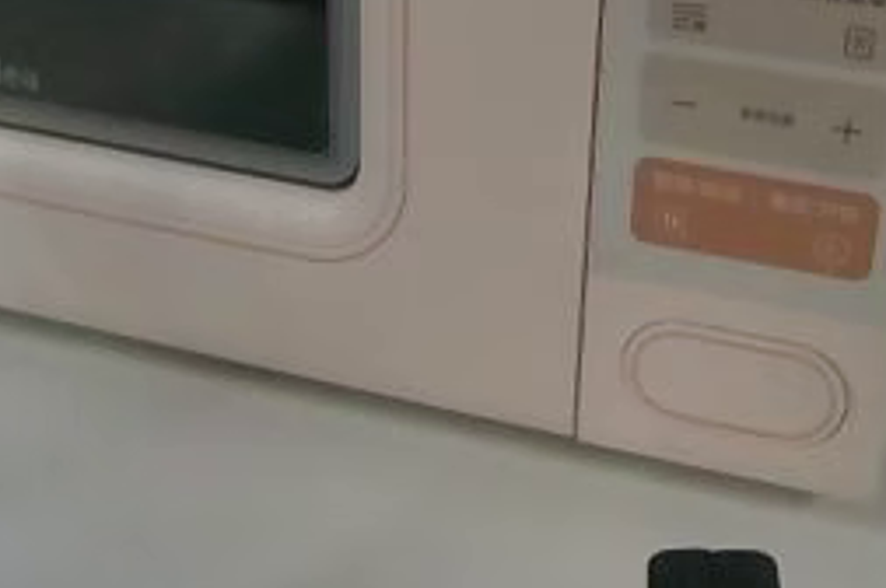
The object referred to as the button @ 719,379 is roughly 0.056 meters long.
